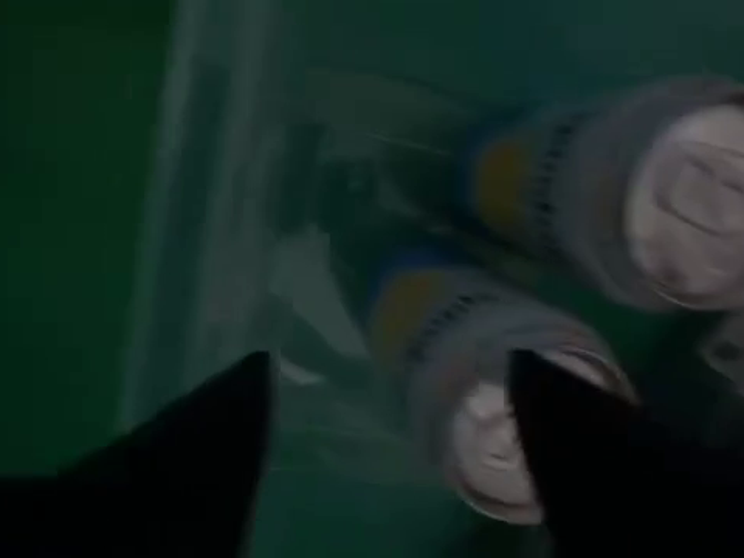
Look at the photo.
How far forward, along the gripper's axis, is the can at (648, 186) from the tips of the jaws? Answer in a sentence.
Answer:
The forward offset of the can at (648, 186) from the gripper's fingertips along the approach axis is 2.9 centimeters.
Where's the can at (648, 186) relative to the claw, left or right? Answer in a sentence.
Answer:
To center on the can at (648, 186), the arm must translate right.
